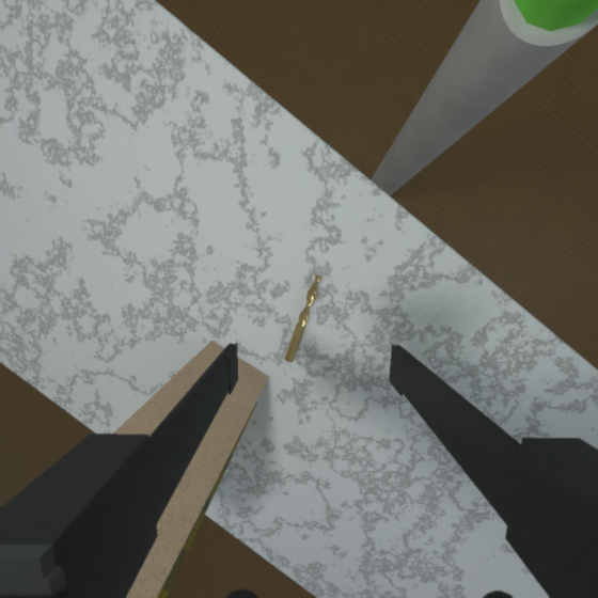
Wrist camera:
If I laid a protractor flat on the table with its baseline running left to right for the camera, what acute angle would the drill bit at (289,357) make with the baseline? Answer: 72°
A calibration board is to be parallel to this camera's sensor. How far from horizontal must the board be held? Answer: 15°
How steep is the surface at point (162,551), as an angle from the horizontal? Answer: 80°
